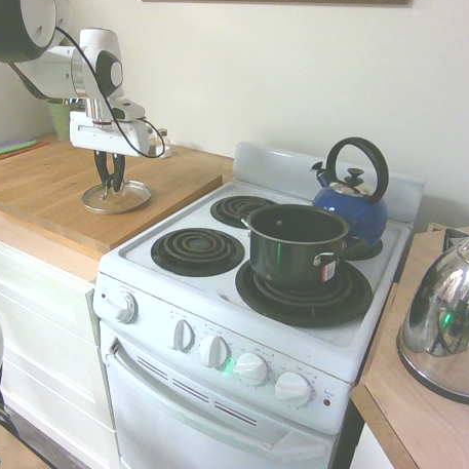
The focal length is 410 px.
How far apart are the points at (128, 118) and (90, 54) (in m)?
0.14
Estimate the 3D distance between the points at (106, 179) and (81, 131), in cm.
12.0
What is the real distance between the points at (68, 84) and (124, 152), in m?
0.19
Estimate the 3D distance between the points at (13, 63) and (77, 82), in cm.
10.8
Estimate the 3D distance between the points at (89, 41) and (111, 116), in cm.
14.8
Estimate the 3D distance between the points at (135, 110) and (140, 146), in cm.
7.6
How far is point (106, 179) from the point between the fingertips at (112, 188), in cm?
2.6
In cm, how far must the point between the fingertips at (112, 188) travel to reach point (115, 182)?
3.1
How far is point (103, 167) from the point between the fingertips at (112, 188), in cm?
5.4
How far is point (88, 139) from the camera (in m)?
0.93
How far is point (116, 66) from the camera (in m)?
0.78
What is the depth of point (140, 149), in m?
0.88
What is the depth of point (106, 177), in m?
0.97
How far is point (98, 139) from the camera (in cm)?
91.6
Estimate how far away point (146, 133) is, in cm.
89.0
